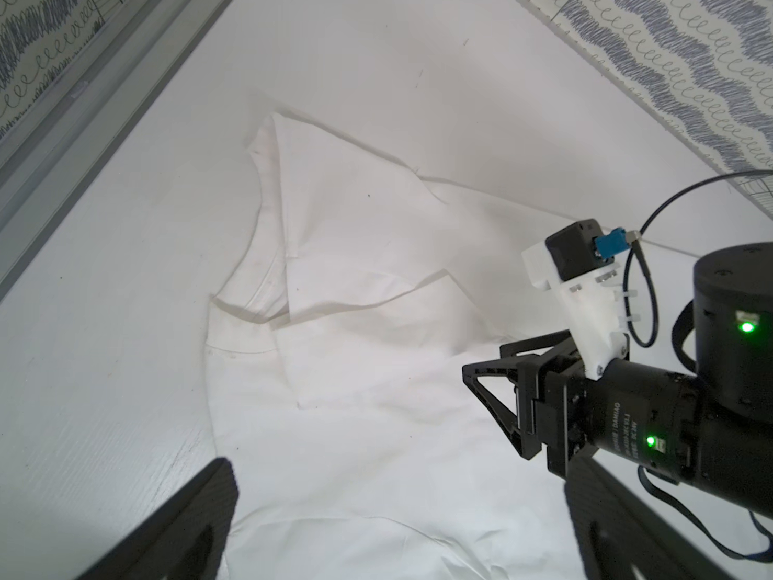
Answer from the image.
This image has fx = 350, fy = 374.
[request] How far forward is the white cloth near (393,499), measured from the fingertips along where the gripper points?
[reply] 5.4 inches
